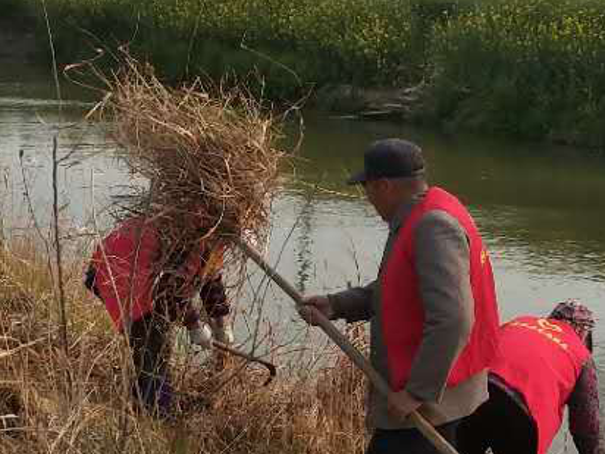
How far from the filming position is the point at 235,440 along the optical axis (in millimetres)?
5293

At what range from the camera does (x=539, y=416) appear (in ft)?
15.1

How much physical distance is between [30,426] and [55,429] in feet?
1.03

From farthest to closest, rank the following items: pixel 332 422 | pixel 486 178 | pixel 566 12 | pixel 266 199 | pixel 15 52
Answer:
pixel 15 52
pixel 566 12
pixel 486 178
pixel 332 422
pixel 266 199

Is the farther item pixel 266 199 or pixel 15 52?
pixel 15 52

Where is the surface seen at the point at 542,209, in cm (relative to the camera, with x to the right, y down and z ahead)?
(267, -19, 1527)

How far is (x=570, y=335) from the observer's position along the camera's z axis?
4929mm

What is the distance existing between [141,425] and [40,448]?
753mm

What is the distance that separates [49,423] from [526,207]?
456 inches

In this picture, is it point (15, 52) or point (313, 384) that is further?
point (15, 52)

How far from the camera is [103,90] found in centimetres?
482

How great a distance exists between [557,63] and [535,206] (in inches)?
262

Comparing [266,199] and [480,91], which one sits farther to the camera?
[480,91]

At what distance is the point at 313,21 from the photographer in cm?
2630

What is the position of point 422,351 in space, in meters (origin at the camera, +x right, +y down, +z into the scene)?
(0.33, 0.34, 3.74)

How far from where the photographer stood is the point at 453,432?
4168mm

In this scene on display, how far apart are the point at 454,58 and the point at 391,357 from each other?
1966 centimetres

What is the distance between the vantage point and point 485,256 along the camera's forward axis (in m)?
3.98

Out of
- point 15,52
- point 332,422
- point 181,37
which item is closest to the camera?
point 332,422

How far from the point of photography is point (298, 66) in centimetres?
2613

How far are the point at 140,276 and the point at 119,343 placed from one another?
26 centimetres

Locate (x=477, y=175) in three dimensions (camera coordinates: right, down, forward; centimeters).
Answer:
(227, -66, 1783)

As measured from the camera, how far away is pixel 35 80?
29096mm
